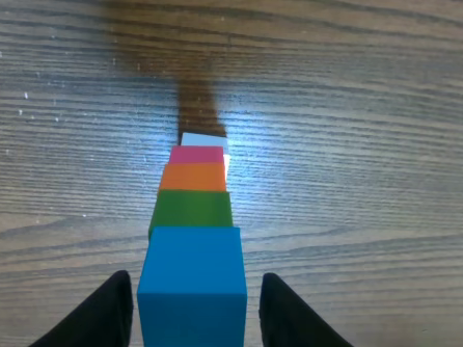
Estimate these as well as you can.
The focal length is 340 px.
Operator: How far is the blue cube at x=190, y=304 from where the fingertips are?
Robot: 0.020 m.
